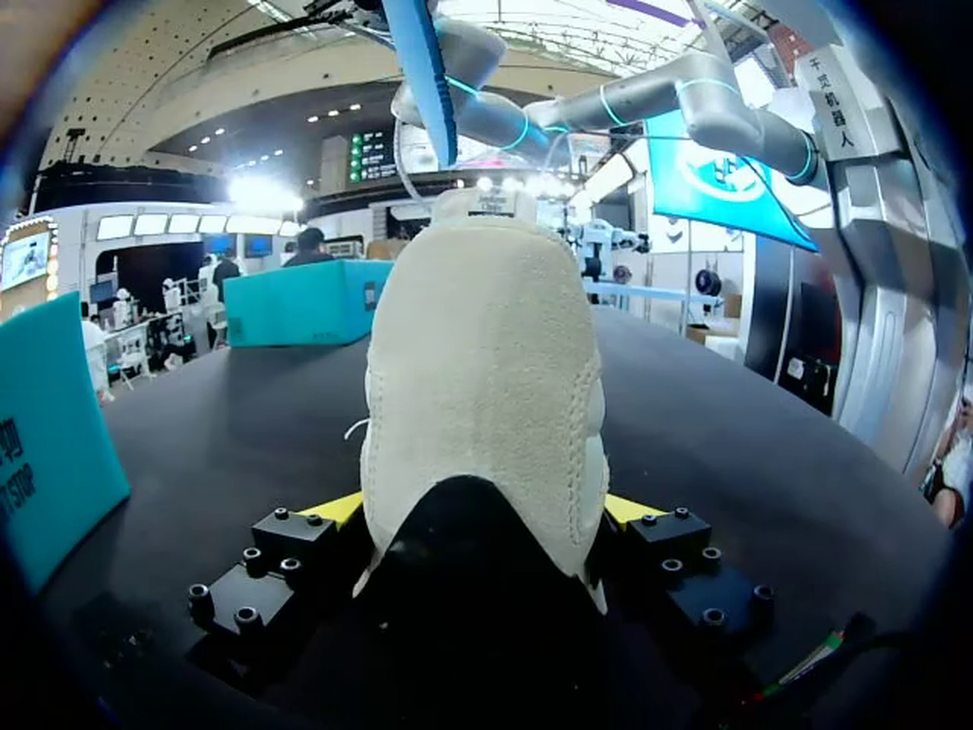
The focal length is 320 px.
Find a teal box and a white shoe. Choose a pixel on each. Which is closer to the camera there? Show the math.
Teal box: pixel (315, 303), depth ≈ 47.3 cm
White shoe: pixel (484, 364), depth ≈ 7.1 cm
Depths: 7.1 < 47.3
Answer: white shoe
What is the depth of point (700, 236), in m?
2.956
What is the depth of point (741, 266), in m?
2.356
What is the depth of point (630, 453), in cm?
19.9
